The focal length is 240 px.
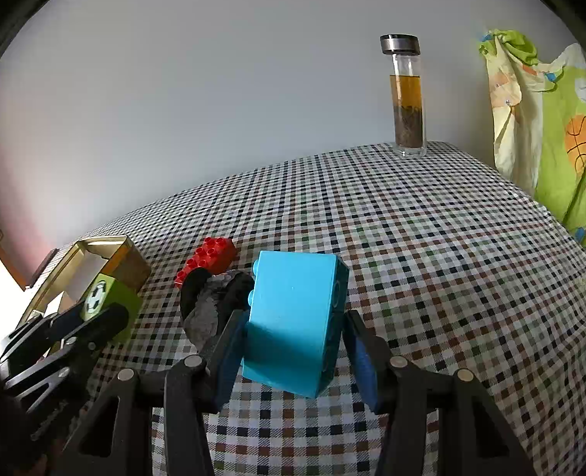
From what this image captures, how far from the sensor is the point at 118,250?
0.20 metres

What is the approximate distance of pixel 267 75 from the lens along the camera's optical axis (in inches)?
13.05

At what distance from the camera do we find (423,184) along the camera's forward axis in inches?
10.81

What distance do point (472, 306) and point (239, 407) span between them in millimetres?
174

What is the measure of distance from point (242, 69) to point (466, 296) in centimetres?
43.3

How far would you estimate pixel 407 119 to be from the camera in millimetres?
322

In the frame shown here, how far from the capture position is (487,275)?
0.15 m

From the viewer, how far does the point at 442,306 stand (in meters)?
0.14

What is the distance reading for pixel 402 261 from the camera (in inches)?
7.15

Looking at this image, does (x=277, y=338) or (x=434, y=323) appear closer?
(x=277, y=338)

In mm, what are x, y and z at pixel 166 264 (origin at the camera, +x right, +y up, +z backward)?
(-147, -29, -247)

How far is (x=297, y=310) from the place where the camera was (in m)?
0.10

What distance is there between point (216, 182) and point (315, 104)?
0.23 m

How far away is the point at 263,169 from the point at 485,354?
406mm

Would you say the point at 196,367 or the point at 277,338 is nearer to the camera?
the point at 196,367

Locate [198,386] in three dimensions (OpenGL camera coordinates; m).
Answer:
(-0.032, -0.048, -0.063)

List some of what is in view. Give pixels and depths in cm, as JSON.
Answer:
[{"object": "red brick", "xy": [208, 256], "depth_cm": 20.6}, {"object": "blue brick", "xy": [295, 316], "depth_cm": 9.5}]

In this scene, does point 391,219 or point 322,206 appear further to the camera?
point 322,206
